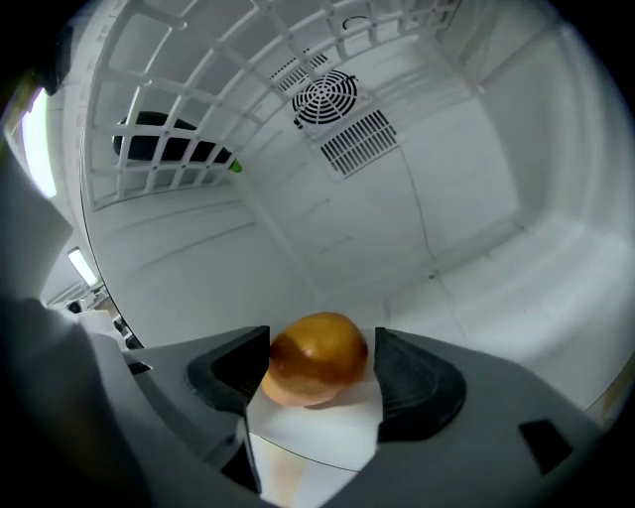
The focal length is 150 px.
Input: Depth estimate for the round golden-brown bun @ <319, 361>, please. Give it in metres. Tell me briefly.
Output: Roughly 0.077 m.
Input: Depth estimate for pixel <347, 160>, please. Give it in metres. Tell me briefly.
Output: Roughly 0.164 m.
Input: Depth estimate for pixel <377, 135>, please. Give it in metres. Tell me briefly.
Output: Roughly 0.141 m.
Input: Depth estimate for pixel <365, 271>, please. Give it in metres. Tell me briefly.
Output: Roughly 0.206 m.
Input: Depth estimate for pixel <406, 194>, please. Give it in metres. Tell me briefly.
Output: Roughly 0.155 m.
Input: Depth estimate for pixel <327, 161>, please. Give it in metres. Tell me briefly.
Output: Roughly 0.171 m.
